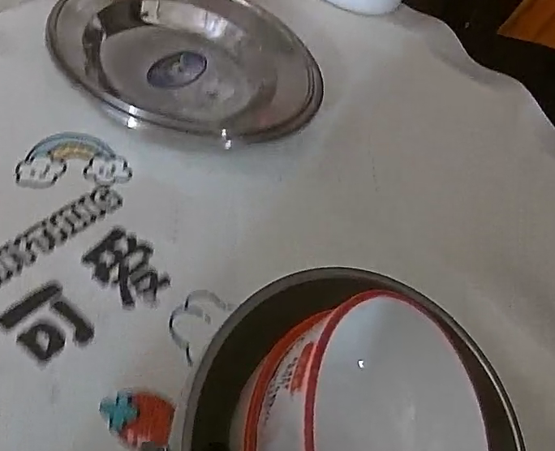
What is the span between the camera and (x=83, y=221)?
277 millimetres

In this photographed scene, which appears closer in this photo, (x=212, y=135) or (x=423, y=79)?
(x=212, y=135)

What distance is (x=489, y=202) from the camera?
419 millimetres

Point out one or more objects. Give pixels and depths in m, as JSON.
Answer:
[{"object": "shiny steel plate", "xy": [127, 53], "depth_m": 0.348}, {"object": "white table", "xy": [465, 175], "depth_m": 0.426}]

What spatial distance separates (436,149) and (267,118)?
154 millimetres

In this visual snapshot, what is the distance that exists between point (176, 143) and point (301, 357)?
20.8 cm

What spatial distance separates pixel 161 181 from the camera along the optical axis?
311 mm

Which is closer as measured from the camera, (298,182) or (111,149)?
(111,149)

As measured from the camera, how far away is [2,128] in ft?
0.96

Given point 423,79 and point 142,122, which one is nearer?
point 142,122

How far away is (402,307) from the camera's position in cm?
17.5

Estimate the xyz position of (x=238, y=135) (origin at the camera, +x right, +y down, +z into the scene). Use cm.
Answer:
(-1.9, -4.7, 31.3)

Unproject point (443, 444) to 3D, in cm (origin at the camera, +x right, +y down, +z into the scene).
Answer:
(5.2, 6.5, 17.3)

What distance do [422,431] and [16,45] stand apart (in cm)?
31.0

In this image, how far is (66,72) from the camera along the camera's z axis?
29.2 centimetres

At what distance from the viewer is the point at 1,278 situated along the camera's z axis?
0.24 m

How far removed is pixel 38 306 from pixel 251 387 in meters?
0.13

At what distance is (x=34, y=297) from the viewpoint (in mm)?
242
